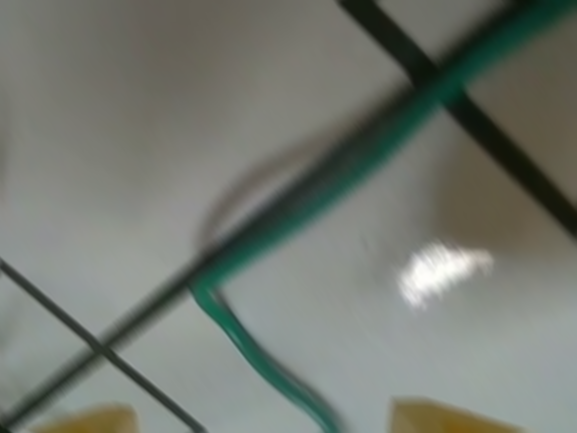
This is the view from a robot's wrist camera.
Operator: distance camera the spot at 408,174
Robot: Depth: 3.9 in.
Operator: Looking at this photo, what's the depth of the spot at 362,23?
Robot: Maybe 3.5 in.
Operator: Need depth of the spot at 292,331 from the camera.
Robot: Roughly 5.0 in.
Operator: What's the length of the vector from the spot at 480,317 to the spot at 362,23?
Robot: Close to 2.1 in.
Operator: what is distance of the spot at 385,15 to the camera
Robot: That's 3.4 in.
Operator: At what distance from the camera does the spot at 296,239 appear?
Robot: It's roughly 4.5 in from the lens.
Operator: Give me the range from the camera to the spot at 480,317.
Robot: 4.4 in or so.
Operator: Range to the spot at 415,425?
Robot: I'd estimate 3.3 in.
